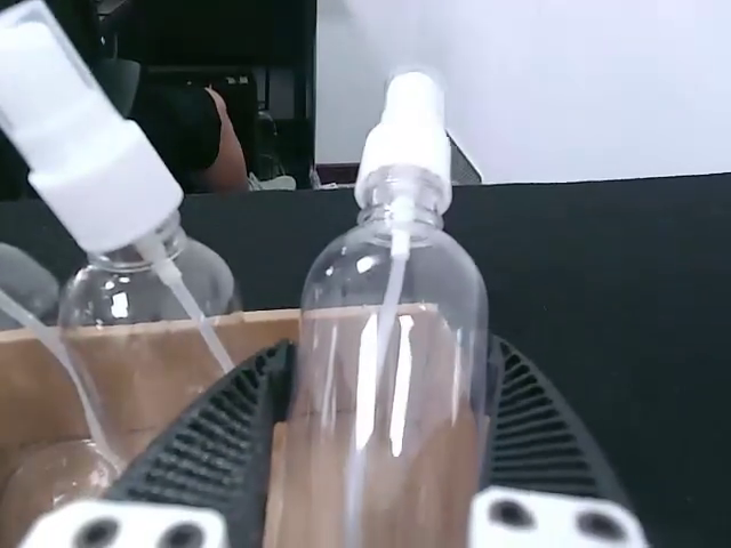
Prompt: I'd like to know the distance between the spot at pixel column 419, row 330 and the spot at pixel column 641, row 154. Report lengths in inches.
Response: 25.4 inches

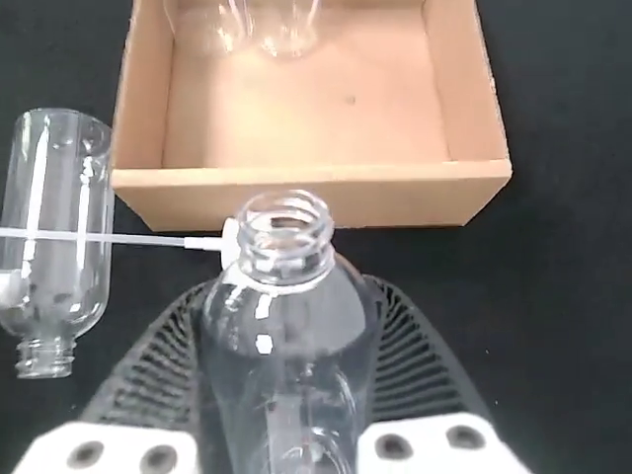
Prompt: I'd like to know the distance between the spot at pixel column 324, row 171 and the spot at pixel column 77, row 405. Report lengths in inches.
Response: 5.6 inches

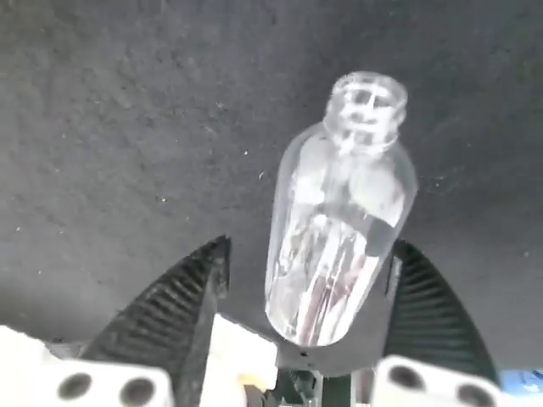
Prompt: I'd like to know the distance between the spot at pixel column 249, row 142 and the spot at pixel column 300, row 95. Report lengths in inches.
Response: 1.1 inches

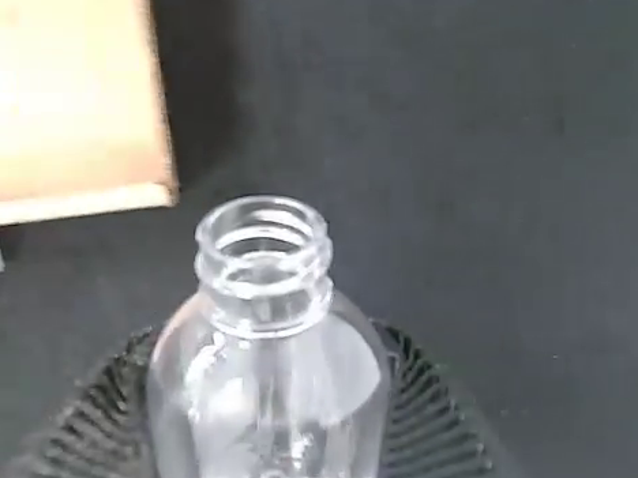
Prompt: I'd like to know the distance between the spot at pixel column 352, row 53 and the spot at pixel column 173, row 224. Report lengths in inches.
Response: 4.1 inches

